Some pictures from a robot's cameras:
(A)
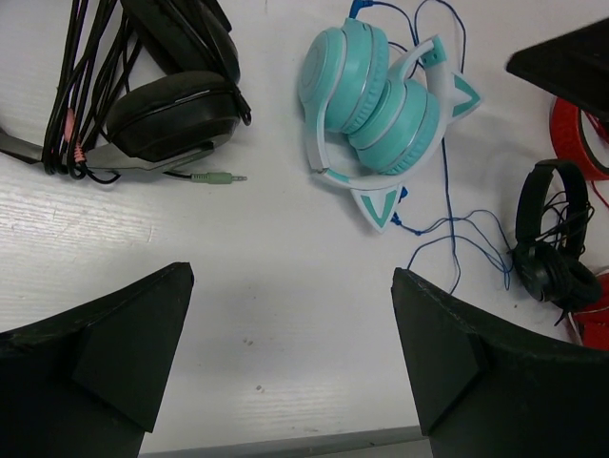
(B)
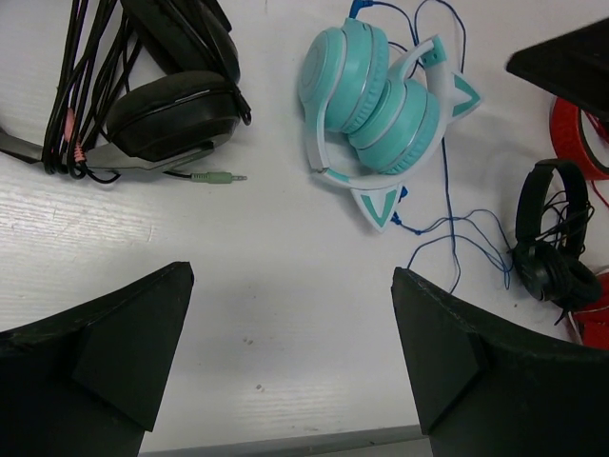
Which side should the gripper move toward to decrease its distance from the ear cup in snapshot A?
left
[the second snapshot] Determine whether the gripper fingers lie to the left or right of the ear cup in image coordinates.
right
